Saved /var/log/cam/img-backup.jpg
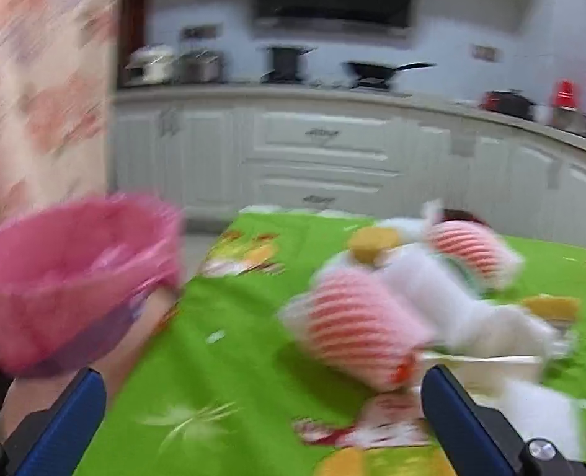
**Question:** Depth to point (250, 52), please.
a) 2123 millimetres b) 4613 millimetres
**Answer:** a

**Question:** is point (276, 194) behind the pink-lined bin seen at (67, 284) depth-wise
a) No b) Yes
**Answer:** b

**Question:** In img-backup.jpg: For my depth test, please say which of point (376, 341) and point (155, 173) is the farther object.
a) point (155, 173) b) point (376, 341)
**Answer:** a

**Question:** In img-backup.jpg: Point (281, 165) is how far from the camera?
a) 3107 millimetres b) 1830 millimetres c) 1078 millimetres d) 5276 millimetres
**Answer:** b

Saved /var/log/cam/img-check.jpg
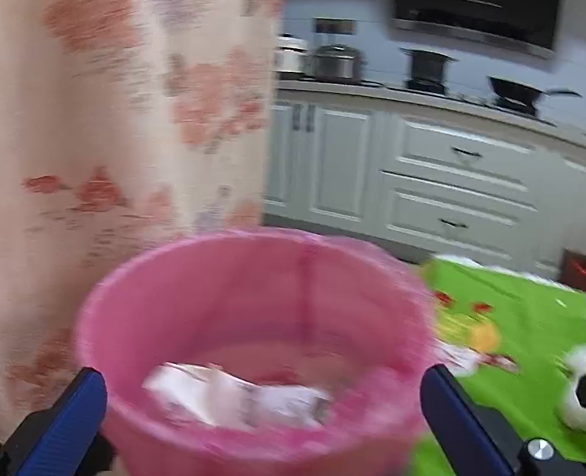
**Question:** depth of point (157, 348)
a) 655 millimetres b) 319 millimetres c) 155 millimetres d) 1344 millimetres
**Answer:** b

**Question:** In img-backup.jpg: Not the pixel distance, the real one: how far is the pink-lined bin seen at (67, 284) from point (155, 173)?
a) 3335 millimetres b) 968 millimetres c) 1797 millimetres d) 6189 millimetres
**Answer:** c

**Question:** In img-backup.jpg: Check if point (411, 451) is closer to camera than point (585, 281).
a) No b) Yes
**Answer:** b

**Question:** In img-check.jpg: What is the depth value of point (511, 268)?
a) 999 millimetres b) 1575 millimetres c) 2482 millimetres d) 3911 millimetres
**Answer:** b

